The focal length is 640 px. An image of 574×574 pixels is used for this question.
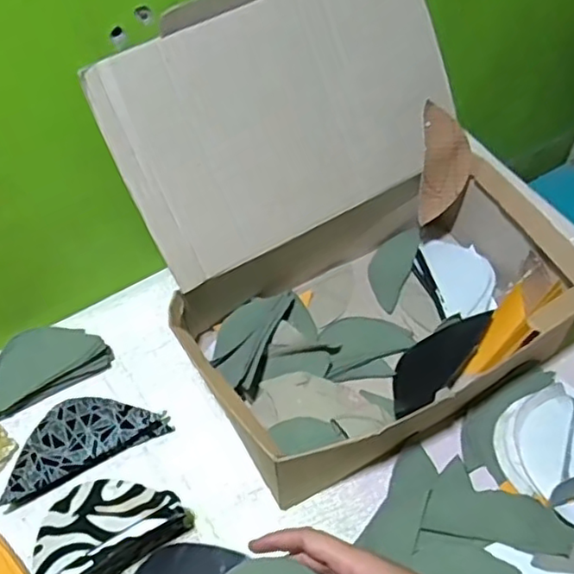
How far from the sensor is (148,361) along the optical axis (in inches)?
25.19

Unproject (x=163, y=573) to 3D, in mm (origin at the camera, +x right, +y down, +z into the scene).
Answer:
(-100, 233, 493)

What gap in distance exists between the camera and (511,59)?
0.83 m

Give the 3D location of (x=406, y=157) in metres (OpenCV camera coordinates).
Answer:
(0.113, -0.119, 0.627)

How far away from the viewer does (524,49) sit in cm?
83.4

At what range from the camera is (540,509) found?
1.689ft

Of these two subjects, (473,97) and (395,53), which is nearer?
(395,53)

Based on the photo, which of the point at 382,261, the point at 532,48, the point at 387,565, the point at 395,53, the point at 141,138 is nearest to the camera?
the point at 387,565

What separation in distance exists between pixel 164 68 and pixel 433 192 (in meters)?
0.28

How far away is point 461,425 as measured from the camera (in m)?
0.58

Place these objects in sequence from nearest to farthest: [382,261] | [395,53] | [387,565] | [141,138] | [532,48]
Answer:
[387,565] < [141,138] < [395,53] < [382,261] < [532,48]

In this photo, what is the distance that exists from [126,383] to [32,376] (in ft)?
0.29

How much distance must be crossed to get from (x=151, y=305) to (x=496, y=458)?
1.225ft

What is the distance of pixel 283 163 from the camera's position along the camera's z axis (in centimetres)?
59.1

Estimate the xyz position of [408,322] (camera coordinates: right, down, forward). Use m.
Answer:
(0.122, 0.037, 0.650)

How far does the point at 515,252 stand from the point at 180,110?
0.34 m

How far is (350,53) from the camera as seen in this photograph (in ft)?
1.96

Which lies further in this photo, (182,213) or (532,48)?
(532,48)

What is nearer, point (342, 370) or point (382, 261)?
point (342, 370)

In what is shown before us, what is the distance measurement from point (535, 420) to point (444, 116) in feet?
0.96

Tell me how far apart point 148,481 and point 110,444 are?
0.05 m

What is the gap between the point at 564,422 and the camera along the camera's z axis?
57.5 cm

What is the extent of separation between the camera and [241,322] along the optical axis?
63.5 centimetres
